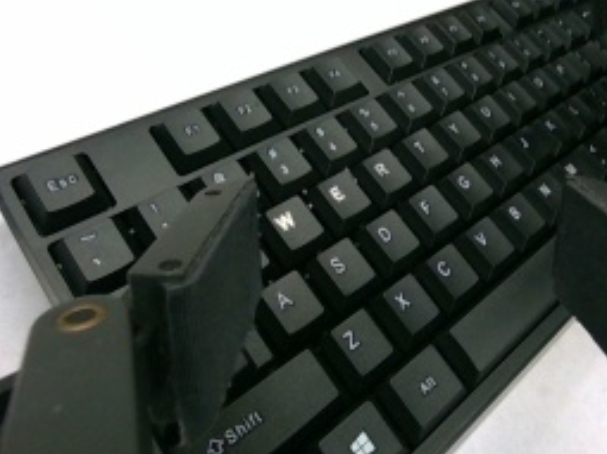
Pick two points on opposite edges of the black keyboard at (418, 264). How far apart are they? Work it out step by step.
Physical size ≈ 13.4 cm
Opposite edges: (342, 48), (472, 418)
Apparent size = √((472 - 342)² + (418 - 48)²) = 392 px
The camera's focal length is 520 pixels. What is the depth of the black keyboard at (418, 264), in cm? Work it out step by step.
Distance from the camera = focal length · physical size / apparent size = 520 · 13.4 / 392 = 17.8 cm
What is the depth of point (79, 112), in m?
0.17
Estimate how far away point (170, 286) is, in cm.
6.6
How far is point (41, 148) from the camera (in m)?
0.16
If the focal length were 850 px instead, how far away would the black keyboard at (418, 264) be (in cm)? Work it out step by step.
Distance from the camera = focal length · physical size / apparent size = 850 · 13.4 / 392 = 29.1 cm
